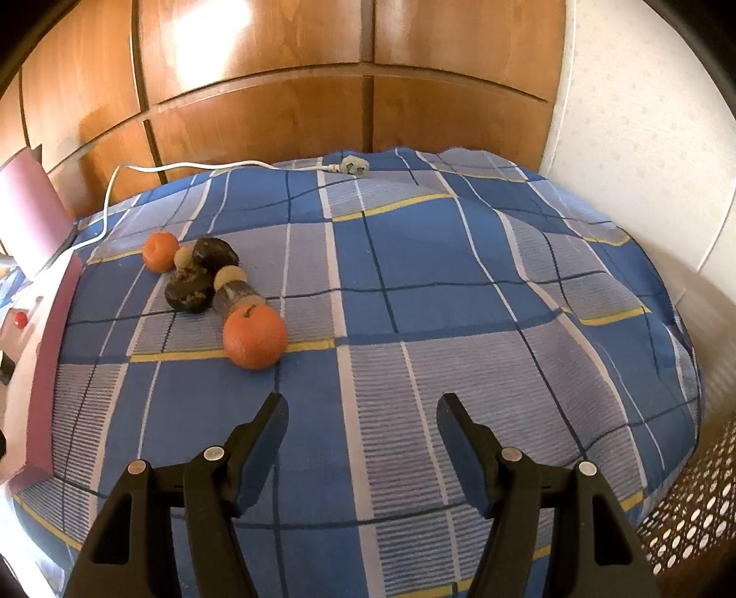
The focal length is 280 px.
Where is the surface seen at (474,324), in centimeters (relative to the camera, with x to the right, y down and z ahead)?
(8.1, 0.2, 19.3)

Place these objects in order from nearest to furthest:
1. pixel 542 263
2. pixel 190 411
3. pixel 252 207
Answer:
pixel 190 411, pixel 542 263, pixel 252 207

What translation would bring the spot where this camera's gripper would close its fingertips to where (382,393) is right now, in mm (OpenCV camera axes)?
(11, 5, 27)

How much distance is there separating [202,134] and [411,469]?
21.30 inches

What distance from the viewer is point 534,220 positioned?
0.304 meters

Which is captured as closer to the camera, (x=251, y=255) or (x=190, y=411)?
(x=190, y=411)

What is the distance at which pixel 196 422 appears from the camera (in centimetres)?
14.0

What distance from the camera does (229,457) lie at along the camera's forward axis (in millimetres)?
70

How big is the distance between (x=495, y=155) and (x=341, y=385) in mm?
509

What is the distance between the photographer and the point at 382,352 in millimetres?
175

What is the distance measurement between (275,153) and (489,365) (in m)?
0.460

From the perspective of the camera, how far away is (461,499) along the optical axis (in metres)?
0.112

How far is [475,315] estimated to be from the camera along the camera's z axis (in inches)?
7.78

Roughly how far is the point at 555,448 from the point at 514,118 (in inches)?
22.46

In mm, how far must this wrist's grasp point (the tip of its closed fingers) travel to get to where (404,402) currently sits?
34

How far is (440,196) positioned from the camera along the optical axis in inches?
10.14

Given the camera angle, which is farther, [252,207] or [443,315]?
[252,207]

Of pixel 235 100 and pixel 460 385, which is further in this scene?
pixel 235 100

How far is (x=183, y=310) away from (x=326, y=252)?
131mm

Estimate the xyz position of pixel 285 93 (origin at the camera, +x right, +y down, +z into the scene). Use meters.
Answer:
(-0.121, -0.363, 0.332)

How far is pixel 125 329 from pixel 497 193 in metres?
0.472

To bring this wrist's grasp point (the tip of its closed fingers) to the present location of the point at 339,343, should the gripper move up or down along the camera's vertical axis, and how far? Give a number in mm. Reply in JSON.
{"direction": "up", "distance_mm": 22}

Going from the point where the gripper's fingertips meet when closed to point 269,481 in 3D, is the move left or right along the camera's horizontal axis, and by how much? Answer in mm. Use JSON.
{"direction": "left", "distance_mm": 47}

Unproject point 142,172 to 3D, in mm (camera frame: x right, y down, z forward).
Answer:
(-414, -281, 360)

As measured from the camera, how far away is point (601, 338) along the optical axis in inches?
7.09

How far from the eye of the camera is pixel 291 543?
0.098 metres

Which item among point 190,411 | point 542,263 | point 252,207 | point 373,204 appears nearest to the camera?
point 190,411
